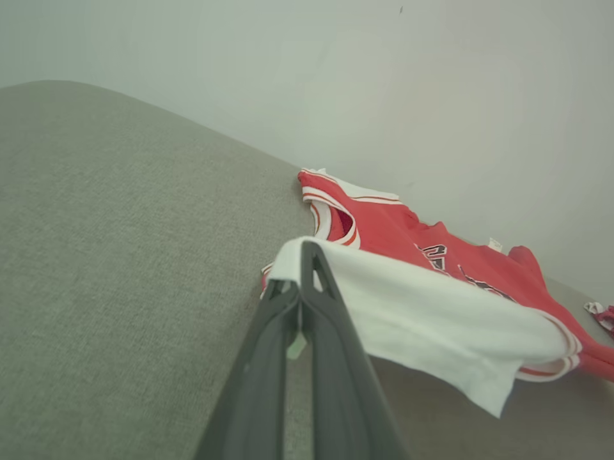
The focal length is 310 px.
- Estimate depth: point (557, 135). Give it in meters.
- Depth: 0.598 m.
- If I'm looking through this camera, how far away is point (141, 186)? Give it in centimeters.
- Around 27.3 cm.
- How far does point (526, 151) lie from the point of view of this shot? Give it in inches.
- It's 24.3 in away.
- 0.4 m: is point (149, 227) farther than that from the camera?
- no
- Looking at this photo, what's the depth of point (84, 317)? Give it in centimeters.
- Around 17.3 cm.
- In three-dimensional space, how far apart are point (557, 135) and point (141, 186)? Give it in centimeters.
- 71.7 cm
